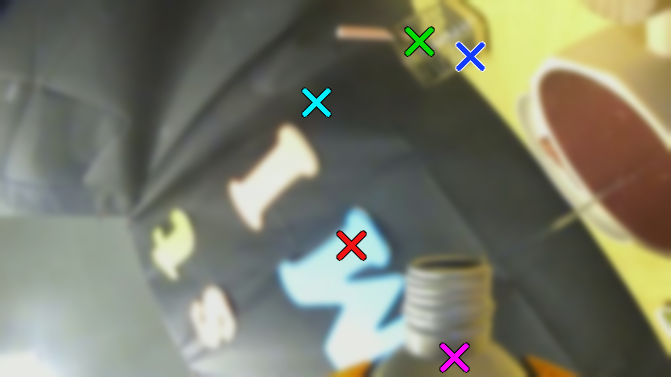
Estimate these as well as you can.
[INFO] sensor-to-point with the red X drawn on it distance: 690 mm
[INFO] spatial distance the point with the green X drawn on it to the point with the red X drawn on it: 468 mm
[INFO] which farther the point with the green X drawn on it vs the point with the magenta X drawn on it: the point with the green X drawn on it
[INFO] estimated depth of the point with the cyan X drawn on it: 802 mm
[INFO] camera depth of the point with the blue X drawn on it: 356 mm
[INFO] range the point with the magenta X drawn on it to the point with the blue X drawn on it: 373 mm
